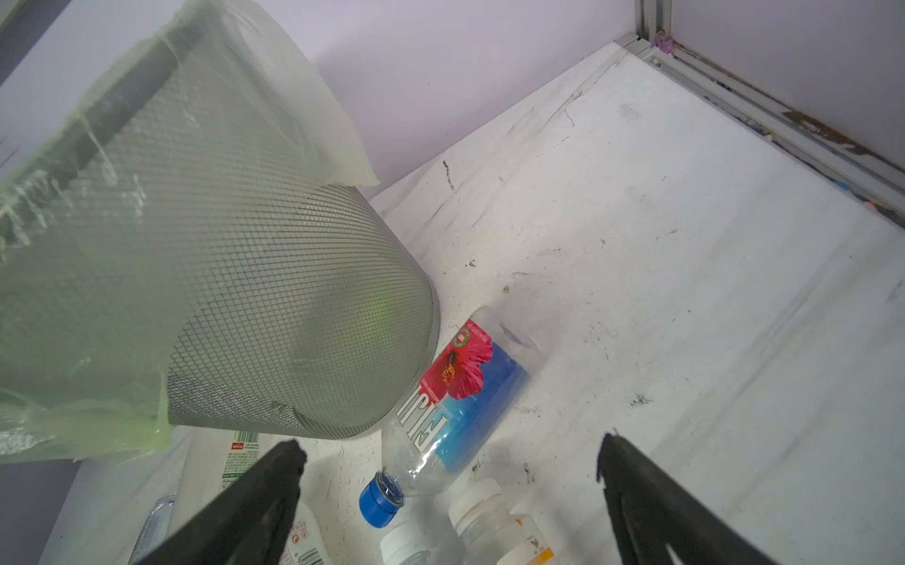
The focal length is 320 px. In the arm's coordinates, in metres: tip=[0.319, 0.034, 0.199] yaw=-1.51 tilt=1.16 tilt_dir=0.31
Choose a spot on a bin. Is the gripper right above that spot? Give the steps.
Bin: at (244, 293)
Going straight down, the gripper lands at: (576, 495)
Error right in the image: about -0.116 m
Error up in the image: about 0.077 m
Image right, in the arm's axes = (cos(yaw), sin(yaw)) = (cos(-1.51), sin(-1.51)) = (0.061, -0.998)
Image up, in the arm's axes = (-sin(yaw), cos(yaw)) = (0.998, 0.061)
Move = error right * image right + error up * image up = -0.116 * (0.061, -0.998) + 0.077 * (0.998, 0.061) = (0.070, 0.120) m
Target = tip + move = (0.319, 0.034) + (0.070, 0.120) = (0.389, 0.154) m
Distance to move = sqrt(0.070^2 + 0.120^2) = 0.139 m
Lined up (within 0.02 m)? 0.139 >= 0.02, so no
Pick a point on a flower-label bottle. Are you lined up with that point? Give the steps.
Flower-label bottle: at (455, 391)
Going straight down, the gripper lands at: (576, 495)
Error right in the image: about -0.061 m
Error up in the image: about 0.059 m
Image right, in the arm's axes = (cos(yaw), sin(yaw)) = (cos(-1.51), sin(-1.51)) = (0.061, -0.998)
Image up, in the arm's axes = (-sin(yaw), cos(yaw)) = (0.998, 0.061)
Move = error right * image right + error up * image up = -0.061 * (0.061, -0.998) + 0.059 * (0.998, 0.061) = (0.055, 0.064) m
Target = tip + move = (0.319, 0.034) + (0.055, 0.064) = (0.374, 0.098) m
Distance to move = sqrt(0.055^2 + 0.064^2) = 0.084 m
Lined up (within 0.02 m)? 0.084 >= 0.02, so no
